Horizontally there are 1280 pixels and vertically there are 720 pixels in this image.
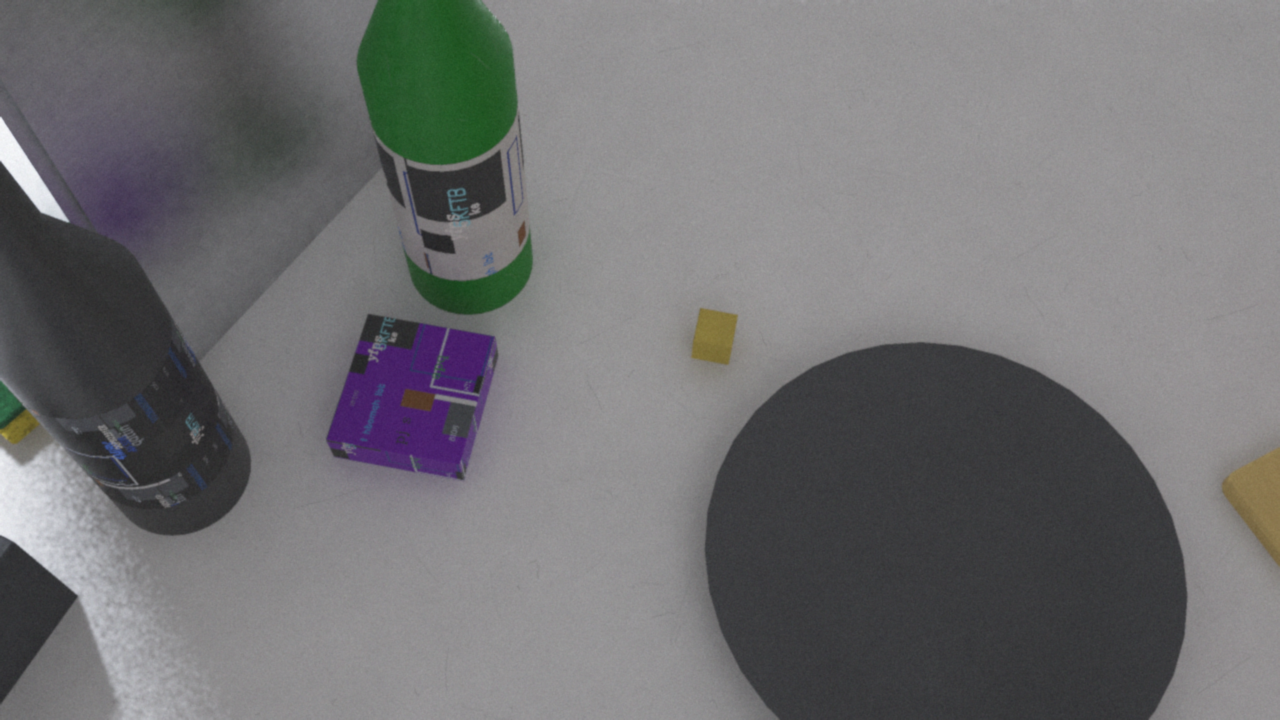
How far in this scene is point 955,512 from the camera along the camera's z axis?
2.364 feet

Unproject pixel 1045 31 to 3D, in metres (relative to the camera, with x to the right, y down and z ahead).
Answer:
(0.279, -0.226, 0.891)

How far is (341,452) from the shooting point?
72.3cm

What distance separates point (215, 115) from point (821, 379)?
1.163ft

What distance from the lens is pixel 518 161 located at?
2.257 feet

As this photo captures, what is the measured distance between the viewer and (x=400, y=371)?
28.74 inches

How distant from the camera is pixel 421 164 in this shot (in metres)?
0.646

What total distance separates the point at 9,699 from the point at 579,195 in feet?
1.402

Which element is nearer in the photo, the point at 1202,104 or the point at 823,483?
the point at 823,483

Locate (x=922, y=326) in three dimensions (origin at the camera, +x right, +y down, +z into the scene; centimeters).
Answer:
(17.0, -2.0, 78.0)

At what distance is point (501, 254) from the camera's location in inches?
28.88

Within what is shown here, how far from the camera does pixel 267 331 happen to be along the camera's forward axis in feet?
2.523

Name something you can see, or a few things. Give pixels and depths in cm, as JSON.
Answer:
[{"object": "plate", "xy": [943, 547], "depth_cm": 71.1}, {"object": "cube", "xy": [714, 336], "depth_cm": 74.8}]

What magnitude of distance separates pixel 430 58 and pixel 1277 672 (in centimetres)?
53.7

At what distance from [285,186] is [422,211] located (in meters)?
0.107

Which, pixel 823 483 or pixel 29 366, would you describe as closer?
pixel 29 366

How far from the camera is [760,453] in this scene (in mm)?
718

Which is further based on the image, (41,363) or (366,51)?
(366,51)
